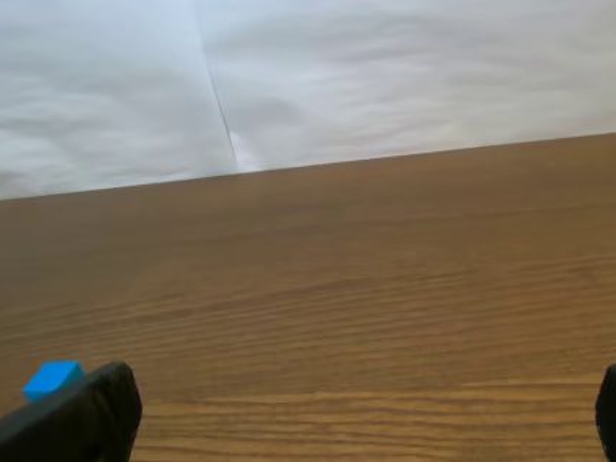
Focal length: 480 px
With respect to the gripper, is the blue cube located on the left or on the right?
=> left
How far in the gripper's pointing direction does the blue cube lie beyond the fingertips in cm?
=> 17.3 cm
